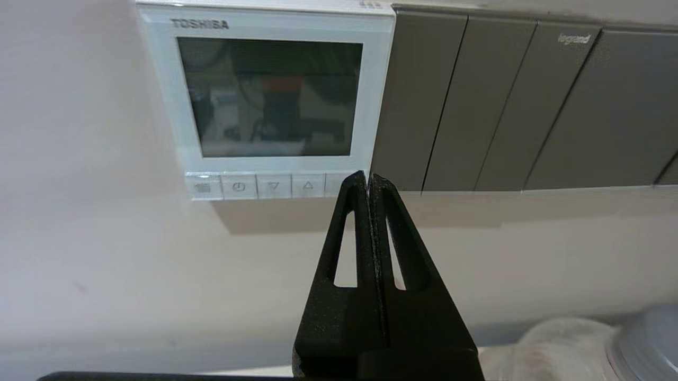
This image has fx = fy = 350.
Q: Which has the larger distance to the camera, the spot at (205, 253) or the spot at (243, 159)?
A: The spot at (205, 253)
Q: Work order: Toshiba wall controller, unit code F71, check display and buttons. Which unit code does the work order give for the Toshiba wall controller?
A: The work order gives the unit code as F71.
Q: Give me the range from the camera to the spot at (72, 15).
A: 0.123 m
Q: please estimate depth for the buttons seen at (273, 187)
A: 0.164 m
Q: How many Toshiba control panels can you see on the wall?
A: Just one
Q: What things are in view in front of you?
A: I can see a white Toshiba control panel, a row of grey Legrand switches, a pale wall, my black gripper and a blurry, pale rounded object in the lower right corner.
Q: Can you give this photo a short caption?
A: A black gripper points toward a wall-mounted control panel beside a row of grey switches.
